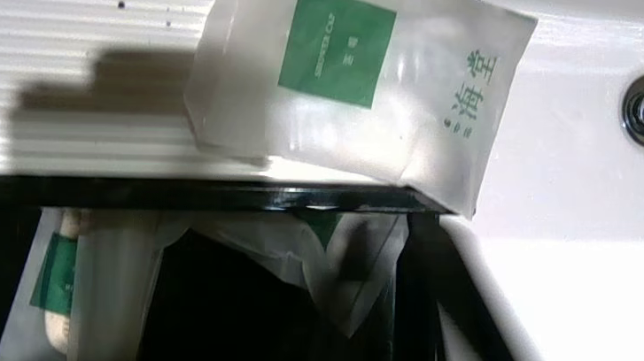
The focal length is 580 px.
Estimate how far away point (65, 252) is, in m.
0.221
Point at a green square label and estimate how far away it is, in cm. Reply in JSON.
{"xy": [339, 34], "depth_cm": 18.3}
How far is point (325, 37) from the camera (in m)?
0.183
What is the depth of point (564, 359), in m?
0.424
